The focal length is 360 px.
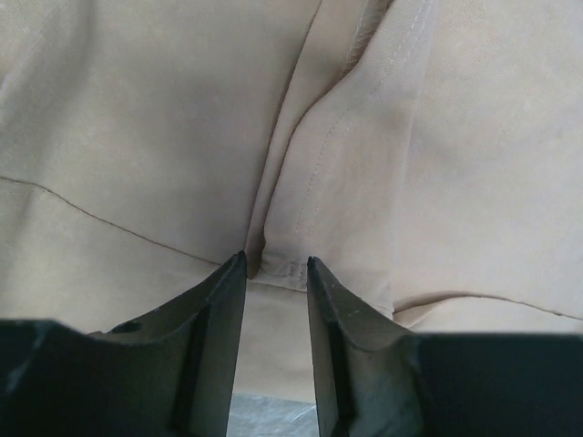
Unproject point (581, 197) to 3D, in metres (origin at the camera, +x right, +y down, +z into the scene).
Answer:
(0.191, -0.016, 0.230)

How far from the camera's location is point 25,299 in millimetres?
137

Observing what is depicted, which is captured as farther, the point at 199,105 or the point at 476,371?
the point at 199,105

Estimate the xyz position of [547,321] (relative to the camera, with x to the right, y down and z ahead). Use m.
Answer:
(0.224, 0.088, 0.306)

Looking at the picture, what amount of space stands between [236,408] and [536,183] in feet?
0.741

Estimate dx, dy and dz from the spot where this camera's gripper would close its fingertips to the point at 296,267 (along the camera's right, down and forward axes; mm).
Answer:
(9, 4, 16)

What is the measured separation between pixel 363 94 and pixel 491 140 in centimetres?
8.1

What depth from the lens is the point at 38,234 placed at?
126 mm

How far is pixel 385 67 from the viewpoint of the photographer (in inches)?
5.49

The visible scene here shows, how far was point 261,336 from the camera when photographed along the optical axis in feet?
0.629

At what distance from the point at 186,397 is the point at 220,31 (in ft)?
0.346

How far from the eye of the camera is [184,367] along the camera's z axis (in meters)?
0.069

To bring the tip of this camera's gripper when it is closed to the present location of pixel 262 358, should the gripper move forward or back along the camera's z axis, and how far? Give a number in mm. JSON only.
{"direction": "forward", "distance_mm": 53}

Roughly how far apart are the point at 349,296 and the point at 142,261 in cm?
9.0

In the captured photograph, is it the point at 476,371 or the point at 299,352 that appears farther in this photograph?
the point at 299,352

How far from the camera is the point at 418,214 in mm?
186

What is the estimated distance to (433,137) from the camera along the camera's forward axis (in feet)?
0.540

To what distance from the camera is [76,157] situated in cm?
11.8

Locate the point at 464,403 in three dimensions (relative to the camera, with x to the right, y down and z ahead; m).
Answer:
(0.015, 0.015, 0.030)

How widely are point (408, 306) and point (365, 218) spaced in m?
0.088

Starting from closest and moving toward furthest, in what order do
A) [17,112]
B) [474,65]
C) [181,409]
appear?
[181,409]
[17,112]
[474,65]

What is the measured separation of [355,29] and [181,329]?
0.116m

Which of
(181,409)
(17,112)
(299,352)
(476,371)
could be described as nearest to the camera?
(476,371)

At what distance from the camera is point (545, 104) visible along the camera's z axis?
17.8 centimetres

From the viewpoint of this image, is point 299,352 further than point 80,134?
Yes

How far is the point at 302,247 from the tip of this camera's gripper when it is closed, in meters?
0.019

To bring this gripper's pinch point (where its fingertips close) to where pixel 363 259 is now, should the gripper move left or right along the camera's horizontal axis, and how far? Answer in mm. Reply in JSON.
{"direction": "right", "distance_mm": 43}
